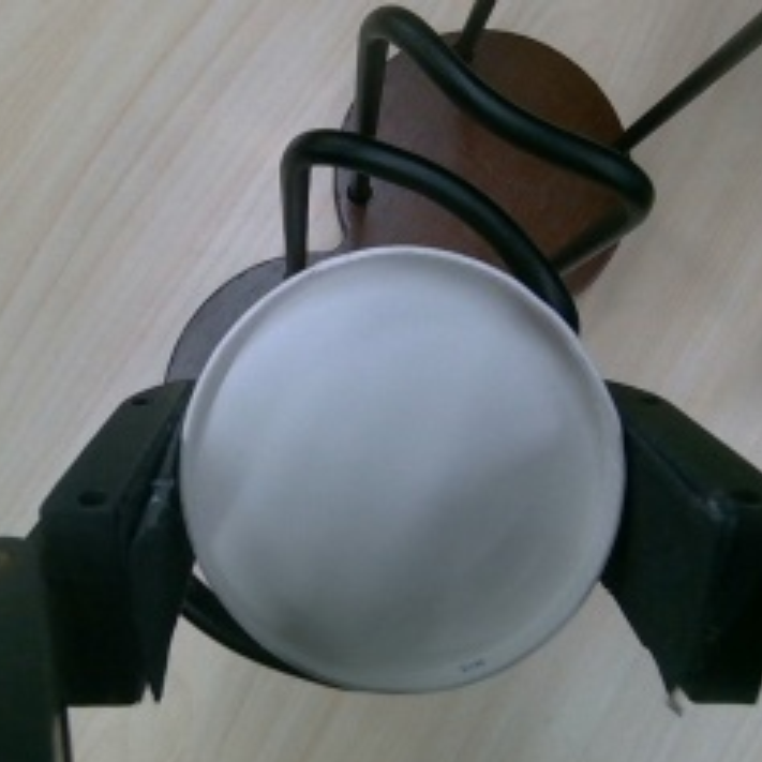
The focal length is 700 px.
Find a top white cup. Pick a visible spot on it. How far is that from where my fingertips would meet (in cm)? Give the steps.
Where the fingertips would meet: at (381, 432), depth ≈ 11.4 cm
Top white cup: at (403, 461), depth ≈ 8.3 cm
Forward = object depth - fingertip depth = 8.3 - 11.4 = -3.1 cm
Right of the fingertips ≈ 0.0 cm
Down from the fingertips ≈ 0.2 cm
Distance = √(forward² + right² + down²) = √((-3.1)² + 0.0² + 0.2²) = 3.1 cm
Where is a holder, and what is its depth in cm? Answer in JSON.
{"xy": [493, 110], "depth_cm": 12.8}
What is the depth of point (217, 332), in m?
0.239
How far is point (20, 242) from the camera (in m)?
0.251
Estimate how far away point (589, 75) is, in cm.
26.2
